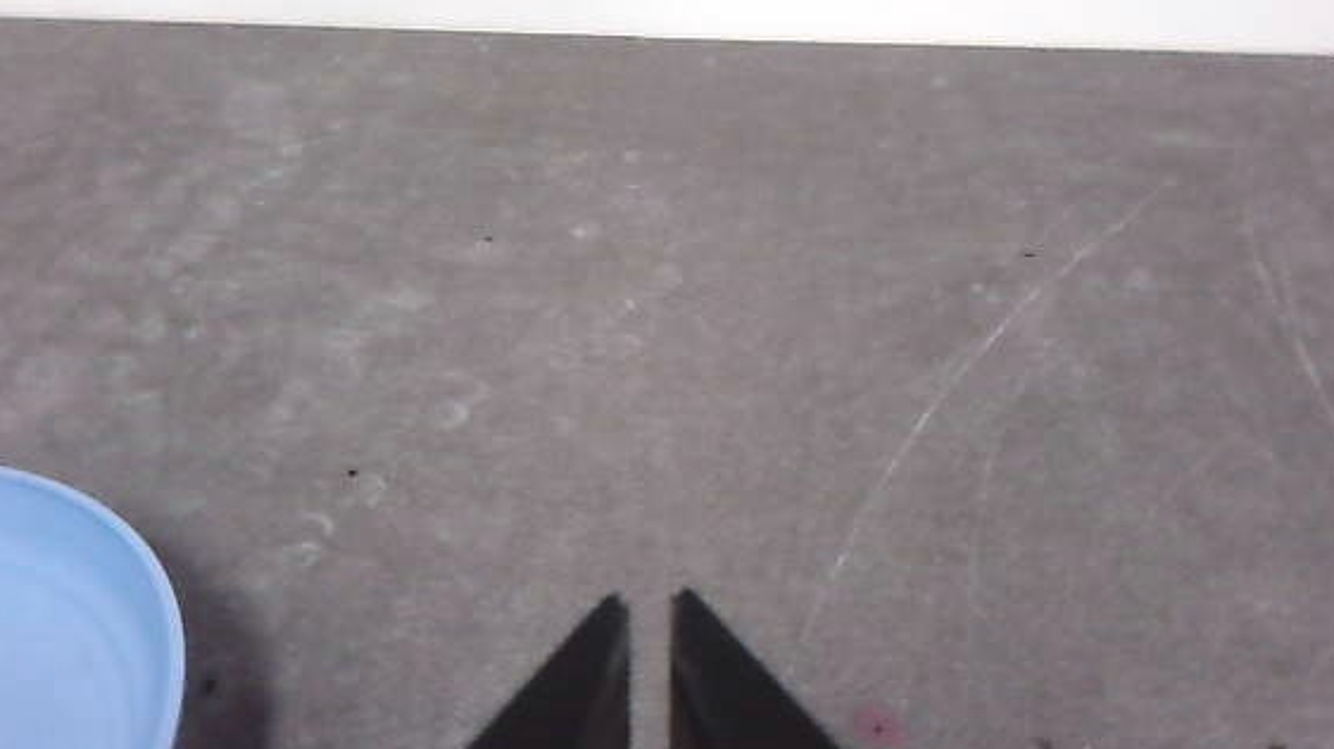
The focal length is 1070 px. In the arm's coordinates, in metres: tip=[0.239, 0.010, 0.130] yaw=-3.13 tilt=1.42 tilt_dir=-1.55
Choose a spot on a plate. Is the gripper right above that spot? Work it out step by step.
Plate: pixel (24, 624)
Where the gripper would land: below the image
Error right in the image ≈ -0.158 m
Error up in the image ≈ 0.106 m
Image right, in the arm's axes = (cos(yaw), sin(yaw)) = (cos(-3.13), sin(-3.13)) = (-1.000, -0.012)
Image up, in the arm's axes = (-sin(yaw), cos(yaw)) = (0.012, -1.000)
Move = error right * image right + error up * image up = -0.158 * (-1.000, -0.012) + 0.106 * (0.012, -1.000) = (0.159, -0.104) m
Goal = tip + move = (0.239, 0.010) + (0.159, -0.104) = (0.398, -0.094) m
Distance to move = sqrt(0.159^2 + (-0.104)^2) = 0.190 m
Lined up (within 0.02 m)? 0.190 >= 0.02, so no
